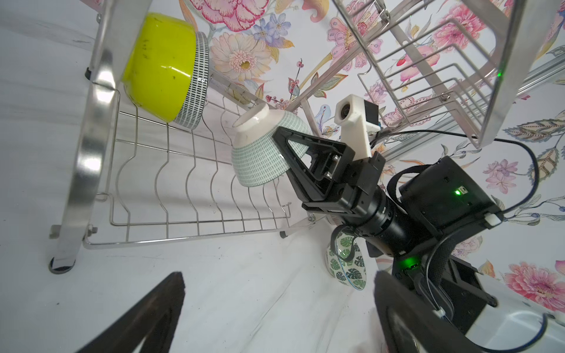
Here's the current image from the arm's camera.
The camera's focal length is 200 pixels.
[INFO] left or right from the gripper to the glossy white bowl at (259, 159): Left.
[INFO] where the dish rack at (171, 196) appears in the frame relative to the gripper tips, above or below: Above.
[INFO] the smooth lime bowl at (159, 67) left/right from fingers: Left by 4.6 inches.
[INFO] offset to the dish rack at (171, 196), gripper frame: Left by 5.9 inches, down by 2.6 inches and forward by 6.9 inches.
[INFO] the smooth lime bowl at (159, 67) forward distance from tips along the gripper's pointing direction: 6.3 inches.
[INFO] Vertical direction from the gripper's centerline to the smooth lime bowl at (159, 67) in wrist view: Up.
